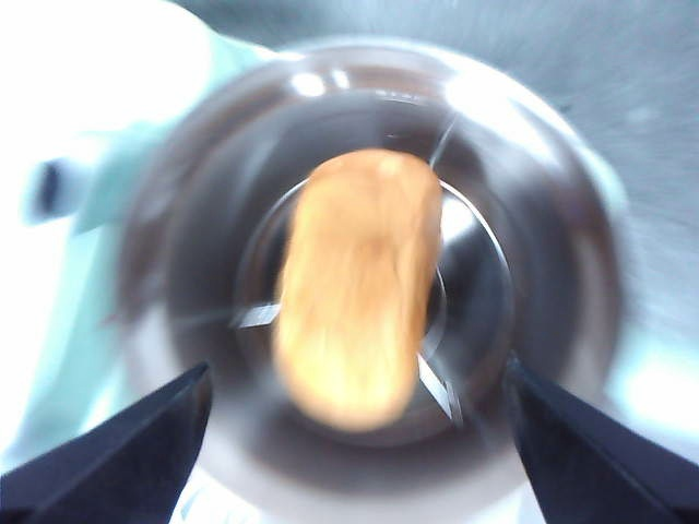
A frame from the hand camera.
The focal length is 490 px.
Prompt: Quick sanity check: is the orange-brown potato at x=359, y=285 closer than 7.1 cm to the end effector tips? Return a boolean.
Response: True

